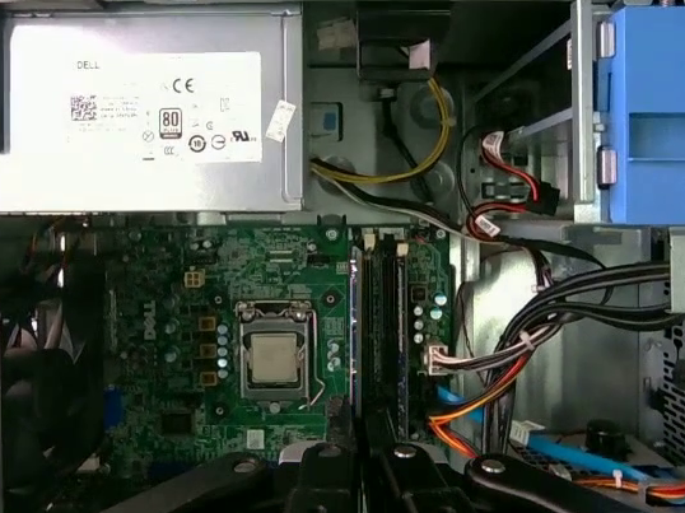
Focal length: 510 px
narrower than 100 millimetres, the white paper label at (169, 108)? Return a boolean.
True
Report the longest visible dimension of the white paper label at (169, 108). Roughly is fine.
76 millimetres.
